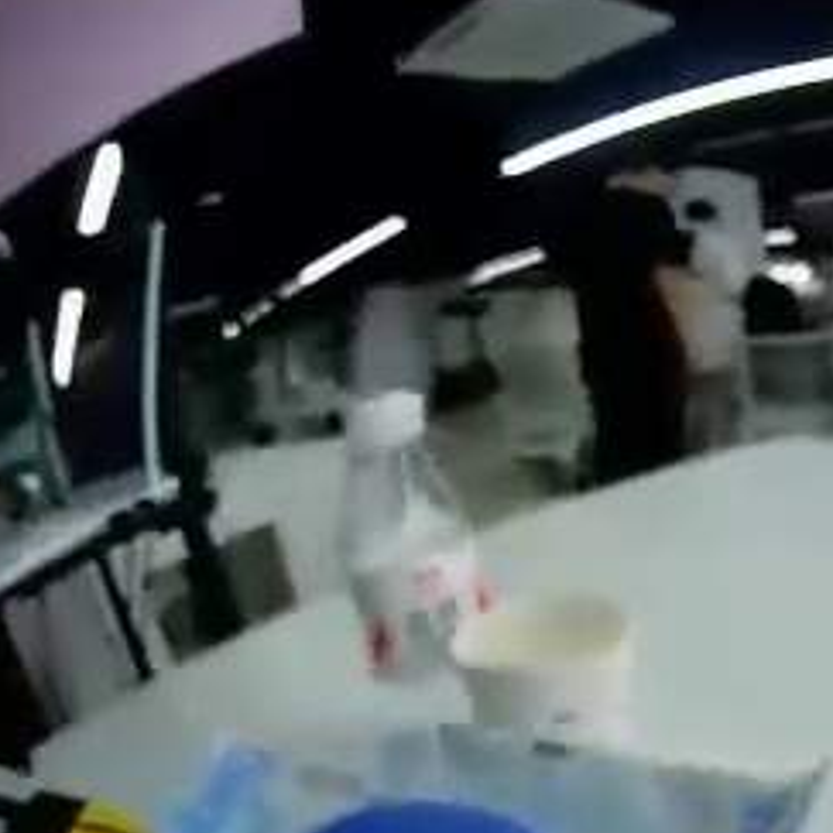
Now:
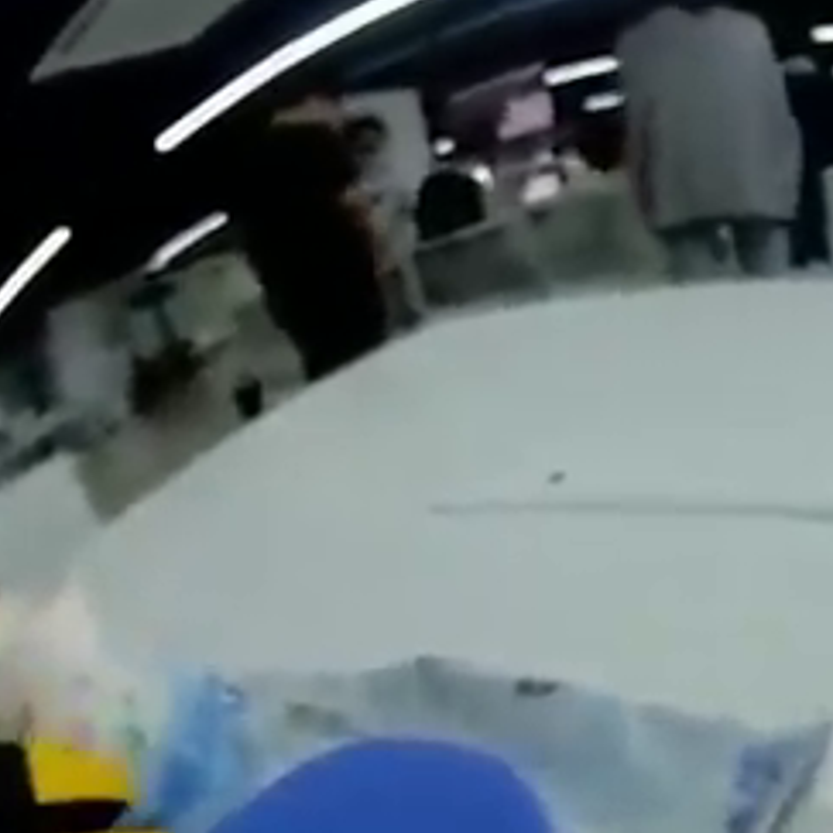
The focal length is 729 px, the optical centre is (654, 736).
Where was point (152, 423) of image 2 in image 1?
[441, 428]
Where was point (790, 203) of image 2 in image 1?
out of view
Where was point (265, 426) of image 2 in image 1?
[641, 491]
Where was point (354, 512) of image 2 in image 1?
[776, 617]
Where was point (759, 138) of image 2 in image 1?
out of view
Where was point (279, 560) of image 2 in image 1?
[707, 638]
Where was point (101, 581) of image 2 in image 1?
[488, 586]
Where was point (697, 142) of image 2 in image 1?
out of view
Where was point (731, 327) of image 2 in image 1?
out of view
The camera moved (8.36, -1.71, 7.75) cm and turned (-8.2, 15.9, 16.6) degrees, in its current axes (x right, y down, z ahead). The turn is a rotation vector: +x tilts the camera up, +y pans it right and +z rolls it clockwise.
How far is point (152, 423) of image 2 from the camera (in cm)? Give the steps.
In image 1: (441, 428)
Lens distortion: too large to triangulate
Depth by eye: about 360.4 cm
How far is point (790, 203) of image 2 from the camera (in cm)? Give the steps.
In image 1: out of view, so can't triangulate
Depth by eye: about 147.5 cm
